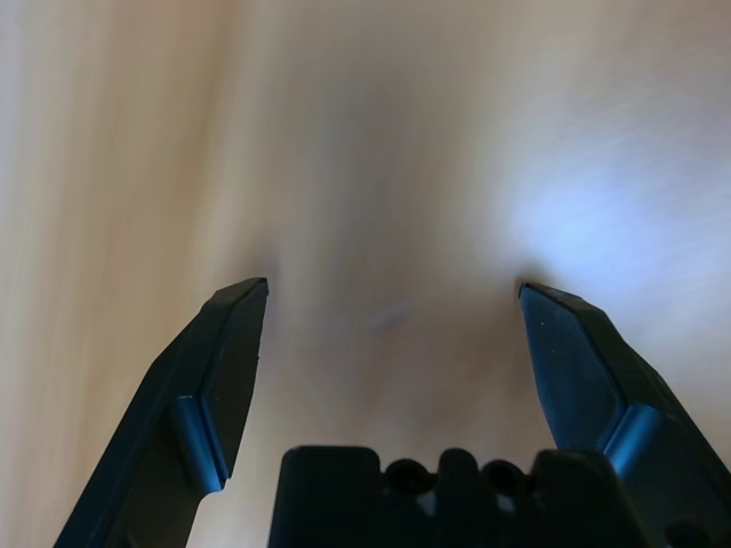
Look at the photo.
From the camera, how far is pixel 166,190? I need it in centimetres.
I'd estimate 14.3 centimetres.
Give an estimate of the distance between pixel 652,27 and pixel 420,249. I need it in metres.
Around 0.078 metres.
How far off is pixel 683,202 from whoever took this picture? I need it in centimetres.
Maybe 11.4 centimetres.
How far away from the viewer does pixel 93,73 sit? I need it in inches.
5.5 inches, roughly.
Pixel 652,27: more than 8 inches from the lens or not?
no
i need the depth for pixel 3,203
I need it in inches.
It's about 6.1 inches away.
